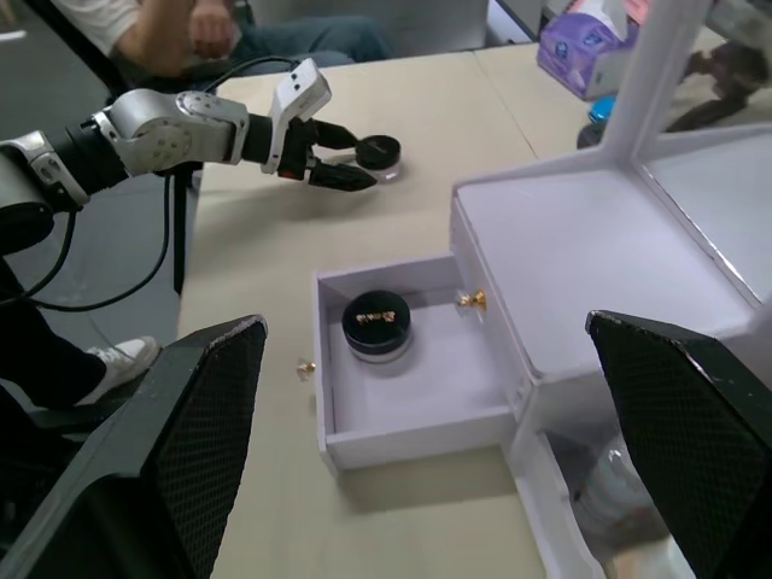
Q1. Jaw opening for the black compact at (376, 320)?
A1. 5.0 cm.

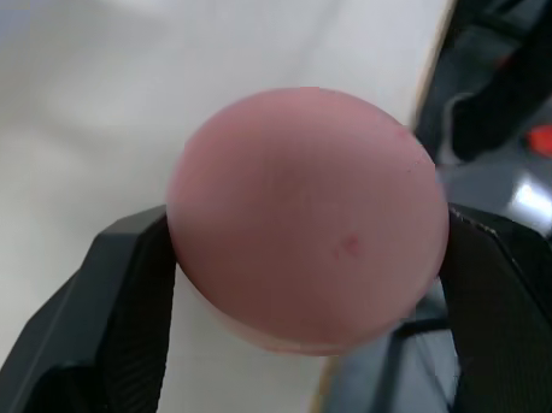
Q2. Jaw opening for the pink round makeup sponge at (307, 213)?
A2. 4.8 cm.

